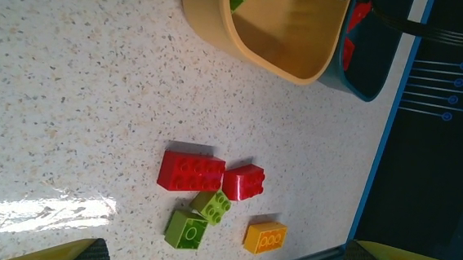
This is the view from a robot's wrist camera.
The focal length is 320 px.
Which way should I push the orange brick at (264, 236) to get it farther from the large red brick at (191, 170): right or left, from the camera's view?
right
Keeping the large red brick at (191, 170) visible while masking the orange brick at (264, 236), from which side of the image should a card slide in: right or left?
right
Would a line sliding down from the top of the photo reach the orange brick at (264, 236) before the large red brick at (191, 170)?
no
